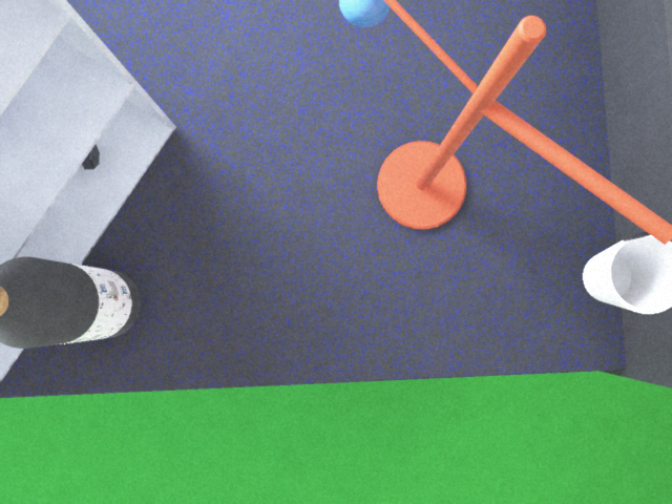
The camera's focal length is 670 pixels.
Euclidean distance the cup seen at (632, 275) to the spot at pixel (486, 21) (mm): 448
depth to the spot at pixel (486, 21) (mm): 904
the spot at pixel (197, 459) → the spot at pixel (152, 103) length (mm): 1163
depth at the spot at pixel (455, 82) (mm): 897
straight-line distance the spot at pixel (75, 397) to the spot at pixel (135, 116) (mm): 1072
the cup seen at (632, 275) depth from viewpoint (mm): 614
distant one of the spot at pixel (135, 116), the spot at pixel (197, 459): spot at pixel (197, 459)
